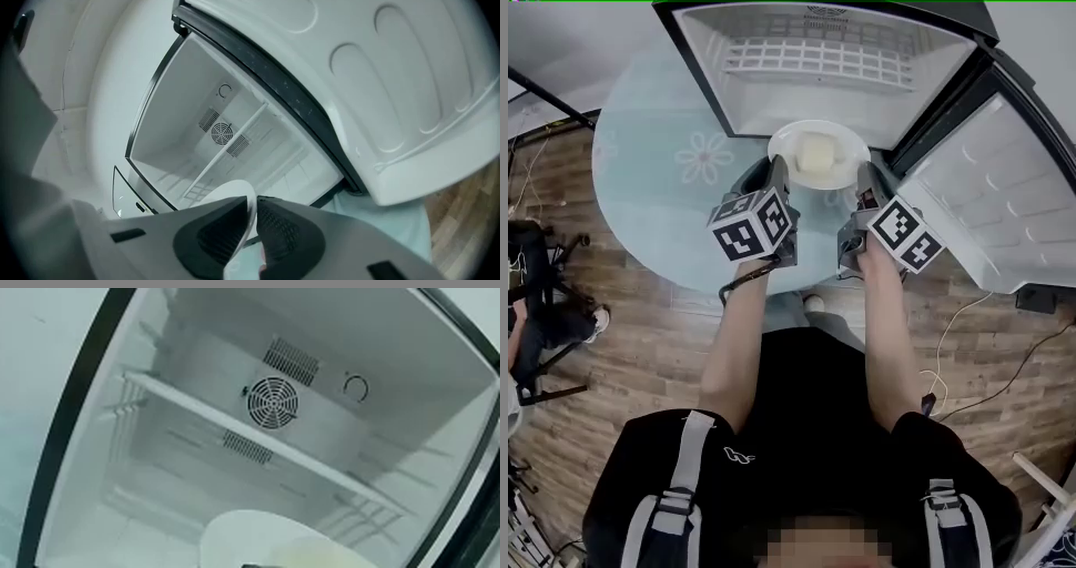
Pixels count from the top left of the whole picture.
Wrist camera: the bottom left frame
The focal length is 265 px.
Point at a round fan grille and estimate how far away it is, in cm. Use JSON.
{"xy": [273, 403], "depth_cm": 41.0}
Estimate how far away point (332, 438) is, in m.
0.43
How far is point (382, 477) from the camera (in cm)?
34.8
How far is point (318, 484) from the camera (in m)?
0.45
